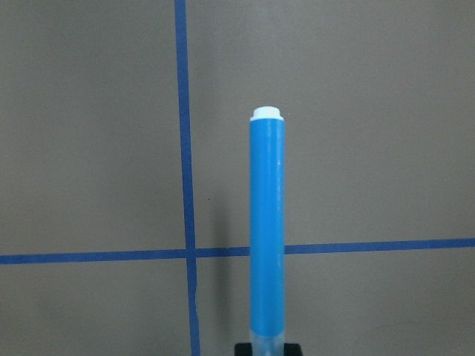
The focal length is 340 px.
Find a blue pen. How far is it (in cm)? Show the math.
Location: (268, 125)
Edges: (250, 231), (283, 231)
Apparent span = 283 − 250 = 33 px
Real span ≈ 1.3 cm
Depth = focal length × real span / apparent span = 340 × 1.3 / 33 = 13.4 cm
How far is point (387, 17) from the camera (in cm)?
32.2
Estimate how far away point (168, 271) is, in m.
0.359
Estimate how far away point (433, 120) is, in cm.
33.9
